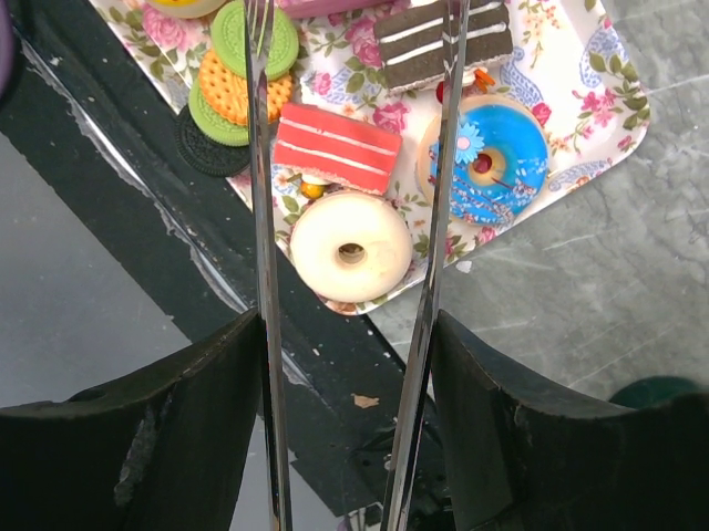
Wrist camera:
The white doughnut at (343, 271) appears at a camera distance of 25.2 centimeters.
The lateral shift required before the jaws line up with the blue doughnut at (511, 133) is 7.9 centimeters right.
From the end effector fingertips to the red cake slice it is 11.7 centimeters.
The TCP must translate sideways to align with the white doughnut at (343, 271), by 0.6 centimeters left.
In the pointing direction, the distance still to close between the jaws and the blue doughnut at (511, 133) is 11.0 centimeters.
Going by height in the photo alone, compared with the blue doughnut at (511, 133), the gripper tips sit lower.
